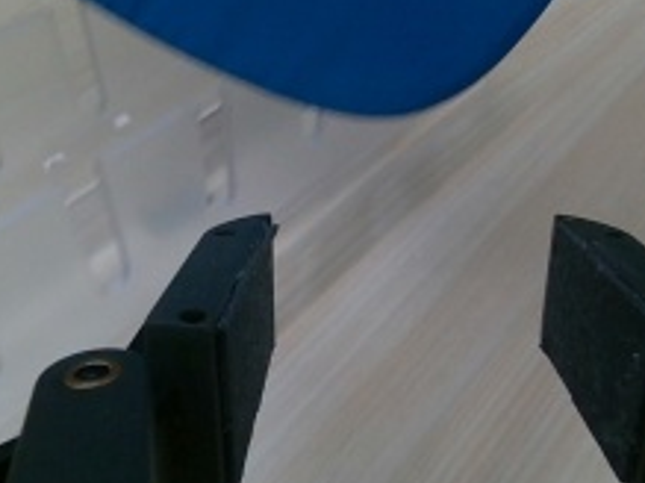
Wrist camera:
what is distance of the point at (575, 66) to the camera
11.3in.

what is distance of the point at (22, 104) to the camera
10.3in.

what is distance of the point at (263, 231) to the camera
3.7in.

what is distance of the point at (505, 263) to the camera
8.6in.

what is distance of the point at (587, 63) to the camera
11.3in.

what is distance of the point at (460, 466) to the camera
6.8in.

